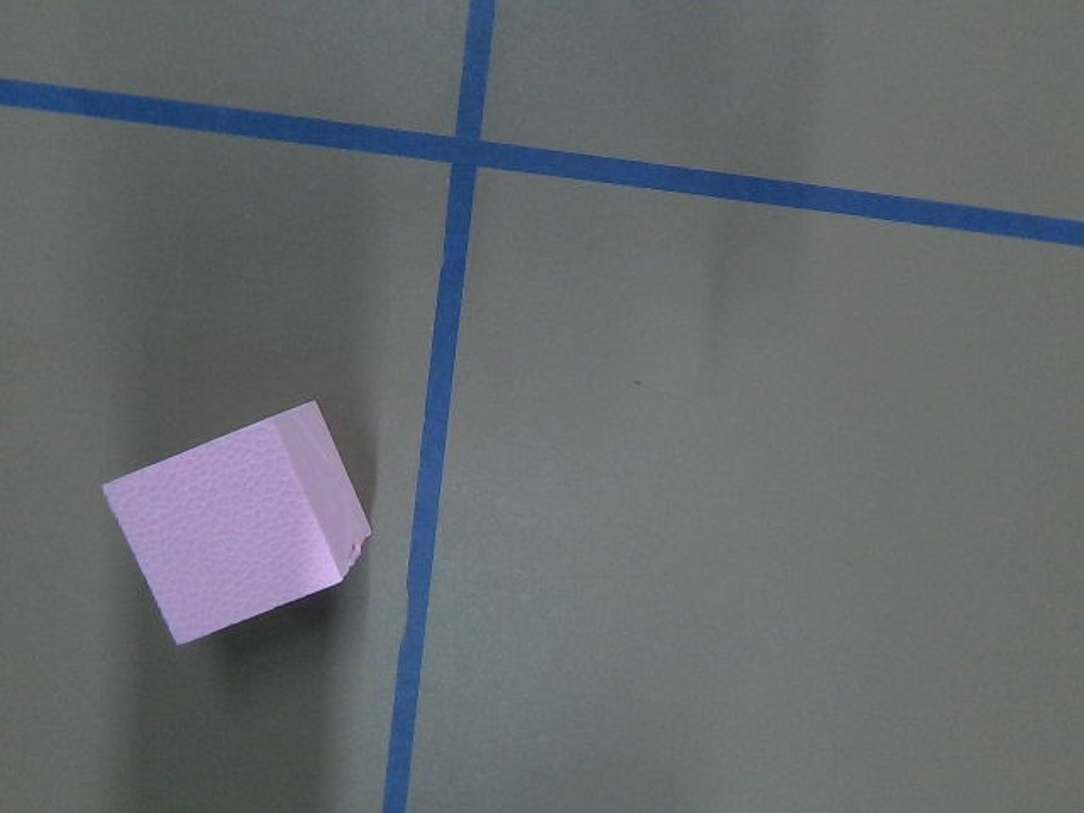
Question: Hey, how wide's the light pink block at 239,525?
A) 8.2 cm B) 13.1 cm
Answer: A

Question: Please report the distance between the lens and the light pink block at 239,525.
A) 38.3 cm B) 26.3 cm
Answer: B

